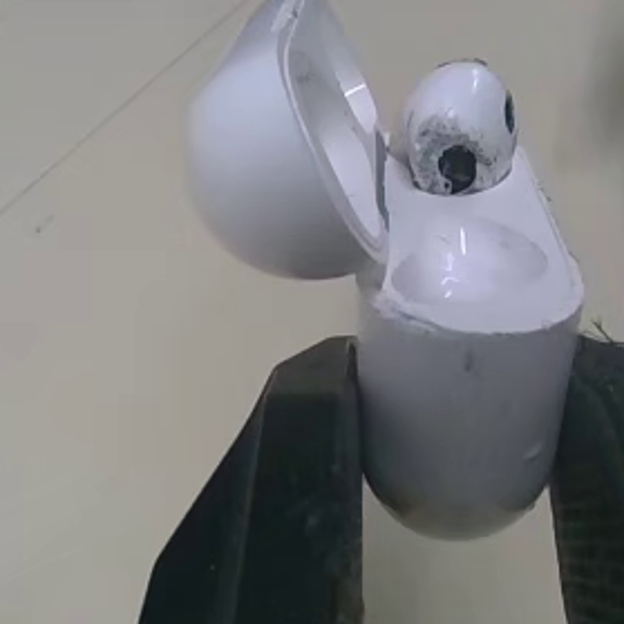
> How far from the camera would you say the earbud is, in cm? Just the number.
8.3
> How much is the width of the earbud, in cm? Just the number.
1.1
